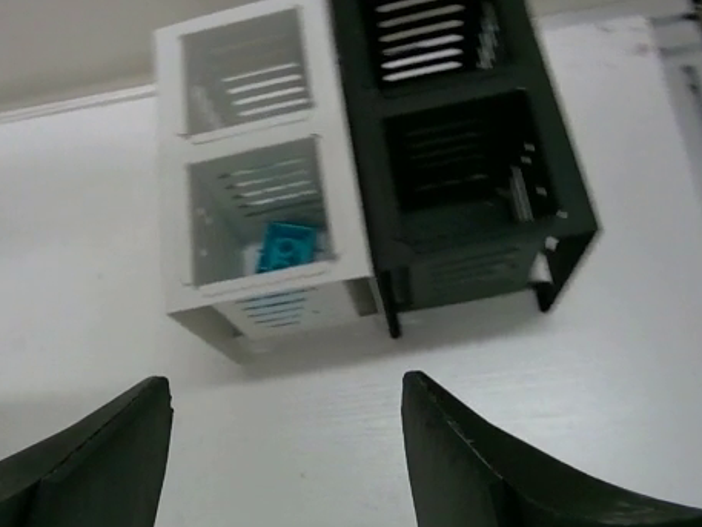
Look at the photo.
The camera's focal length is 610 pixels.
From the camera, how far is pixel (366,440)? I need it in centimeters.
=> ~39.4 centimeters
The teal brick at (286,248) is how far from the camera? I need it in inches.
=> ~16.1 inches
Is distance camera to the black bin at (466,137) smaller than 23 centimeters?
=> nope
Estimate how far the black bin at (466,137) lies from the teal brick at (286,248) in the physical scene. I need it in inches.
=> ~5.3 inches
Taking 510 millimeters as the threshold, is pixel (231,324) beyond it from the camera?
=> nope
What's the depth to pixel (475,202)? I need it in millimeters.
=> ~421 millimeters
